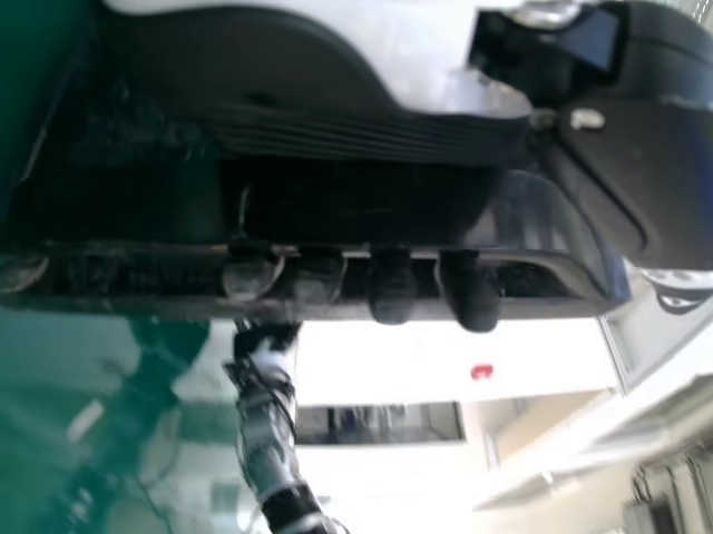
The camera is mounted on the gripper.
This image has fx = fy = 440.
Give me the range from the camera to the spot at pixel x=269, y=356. 0.493 meters
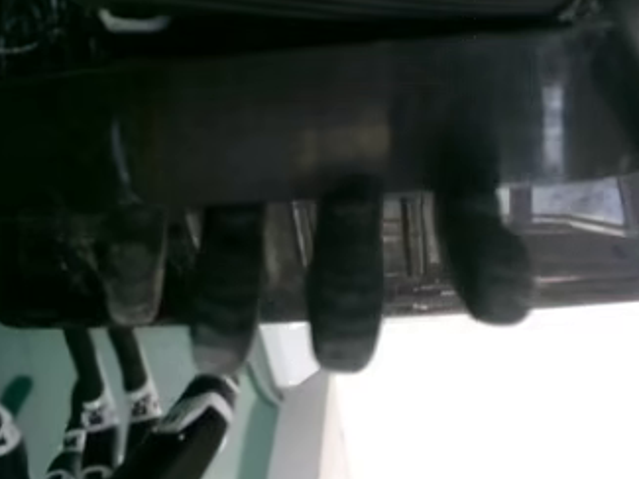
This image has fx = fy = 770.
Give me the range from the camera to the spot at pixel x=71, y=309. 0.272 meters
